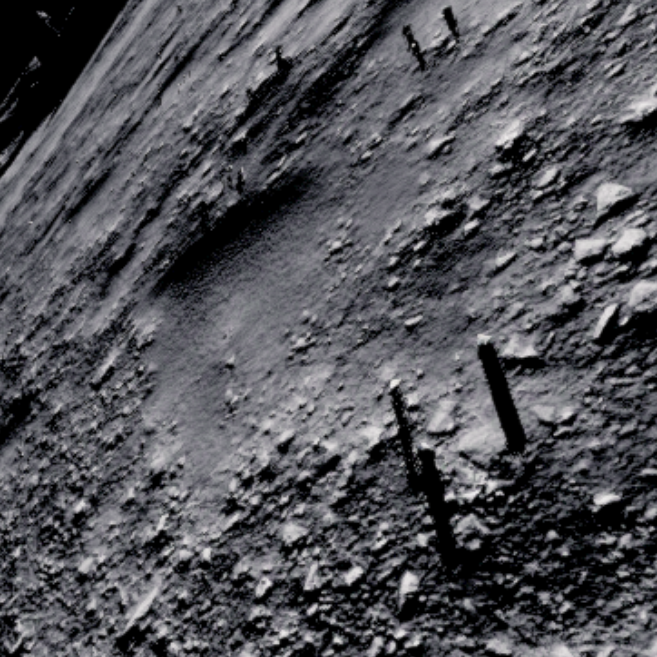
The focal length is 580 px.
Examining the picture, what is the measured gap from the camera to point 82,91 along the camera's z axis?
2248 cm

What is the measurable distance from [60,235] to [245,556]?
554 centimetres

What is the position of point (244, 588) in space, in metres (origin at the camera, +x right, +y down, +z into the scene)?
(-0.23, 0.68, 1.50)

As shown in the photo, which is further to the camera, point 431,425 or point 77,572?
point 77,572

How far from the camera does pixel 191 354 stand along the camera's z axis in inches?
94.8

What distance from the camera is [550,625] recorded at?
37.9 inches

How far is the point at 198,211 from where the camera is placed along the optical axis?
3.23 m

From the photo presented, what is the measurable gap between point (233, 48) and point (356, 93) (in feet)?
8.64

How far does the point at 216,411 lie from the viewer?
204 centimetres

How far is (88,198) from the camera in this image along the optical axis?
242 inches

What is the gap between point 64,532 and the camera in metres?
2.47

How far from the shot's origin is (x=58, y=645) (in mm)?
2042

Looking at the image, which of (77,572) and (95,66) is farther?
(95,66)

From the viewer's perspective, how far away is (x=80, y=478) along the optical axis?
2.63 metres

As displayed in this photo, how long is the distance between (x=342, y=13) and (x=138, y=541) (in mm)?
2770

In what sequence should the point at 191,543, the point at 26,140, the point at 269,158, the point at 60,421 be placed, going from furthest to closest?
the point at 26,140, the point at 60,421, the point at 269,158, the point at 191,543

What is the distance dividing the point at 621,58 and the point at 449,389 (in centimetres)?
91

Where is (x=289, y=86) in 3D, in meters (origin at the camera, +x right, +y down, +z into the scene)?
(-0.22, -1.30, 3.14)

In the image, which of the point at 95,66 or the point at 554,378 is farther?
the point at 95,66

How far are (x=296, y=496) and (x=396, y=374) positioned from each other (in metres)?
0.42

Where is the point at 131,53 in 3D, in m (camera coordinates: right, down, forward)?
(-3.89, -5.37, 11.13)

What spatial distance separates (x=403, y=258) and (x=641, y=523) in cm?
94

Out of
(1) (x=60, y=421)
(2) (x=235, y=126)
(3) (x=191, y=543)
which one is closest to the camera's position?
(3) (x=191, y=543)
